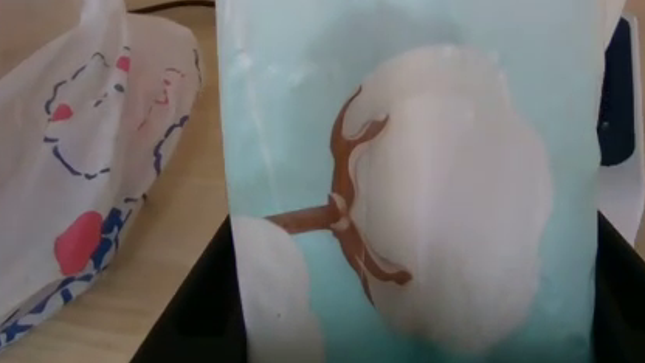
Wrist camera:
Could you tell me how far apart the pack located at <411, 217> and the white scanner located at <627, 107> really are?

approx. 15.1 cm

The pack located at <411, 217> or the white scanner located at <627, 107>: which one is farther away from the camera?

the white scanner

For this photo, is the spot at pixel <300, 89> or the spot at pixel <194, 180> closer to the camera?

the spot at pixel <300, 89>

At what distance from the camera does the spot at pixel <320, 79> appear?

approx. 7.6 cm

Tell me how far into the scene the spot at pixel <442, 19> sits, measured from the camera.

approx. 7.2 cm

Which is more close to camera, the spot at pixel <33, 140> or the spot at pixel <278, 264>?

the spot at pixel <278, 264>

